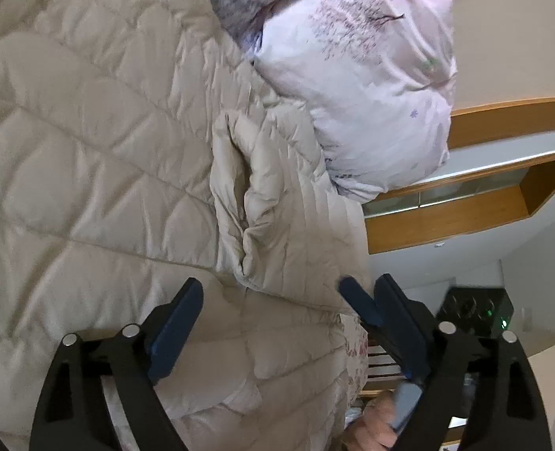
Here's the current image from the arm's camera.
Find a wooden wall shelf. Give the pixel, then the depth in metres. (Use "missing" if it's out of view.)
(468, 209), 1.432 meters
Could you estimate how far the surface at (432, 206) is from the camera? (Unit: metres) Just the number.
1.605
